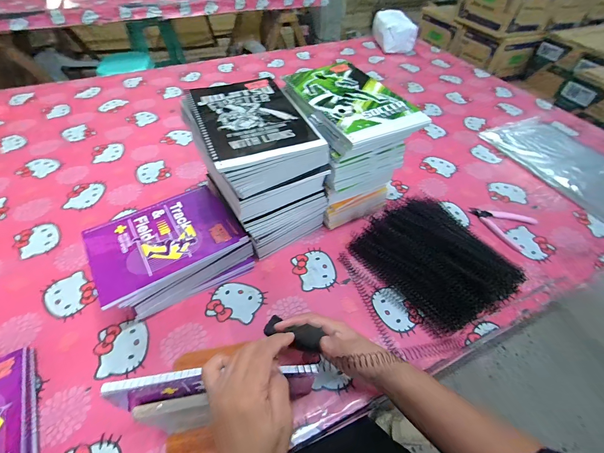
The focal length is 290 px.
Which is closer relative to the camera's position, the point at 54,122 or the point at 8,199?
the point at 8,199

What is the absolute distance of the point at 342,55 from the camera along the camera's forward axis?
1.199 meters

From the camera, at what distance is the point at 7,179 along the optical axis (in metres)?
0.655

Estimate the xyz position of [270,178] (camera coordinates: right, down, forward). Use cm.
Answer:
(-4.3, -6.5, 39.4)

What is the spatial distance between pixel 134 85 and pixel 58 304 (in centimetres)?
79.8

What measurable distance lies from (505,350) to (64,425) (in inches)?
59.67

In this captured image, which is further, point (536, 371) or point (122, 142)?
point (536, 371)

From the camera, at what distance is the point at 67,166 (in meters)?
0.689

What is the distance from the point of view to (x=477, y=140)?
2.619 ft

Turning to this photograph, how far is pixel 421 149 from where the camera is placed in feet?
2.513

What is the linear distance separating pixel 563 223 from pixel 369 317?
0.483 metres

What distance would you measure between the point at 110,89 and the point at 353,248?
96.8cm

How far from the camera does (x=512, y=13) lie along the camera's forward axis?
164.1cm

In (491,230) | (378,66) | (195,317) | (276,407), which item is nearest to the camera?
(276,407)

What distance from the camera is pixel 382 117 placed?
0.434 metres

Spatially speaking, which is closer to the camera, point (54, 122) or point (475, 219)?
point (475, 219)

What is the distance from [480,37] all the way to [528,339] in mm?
1883

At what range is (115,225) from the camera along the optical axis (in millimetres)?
456

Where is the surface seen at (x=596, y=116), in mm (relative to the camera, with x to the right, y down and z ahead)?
(1532, -570, 1509)

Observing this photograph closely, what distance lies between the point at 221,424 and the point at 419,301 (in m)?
0.353

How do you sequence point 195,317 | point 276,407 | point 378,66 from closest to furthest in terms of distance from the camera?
point 276,407, point 195,317, point 378,66

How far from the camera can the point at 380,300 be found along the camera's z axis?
0.488 m

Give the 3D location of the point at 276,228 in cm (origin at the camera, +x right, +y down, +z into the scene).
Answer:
(-4.4, 0.4, 50.1)
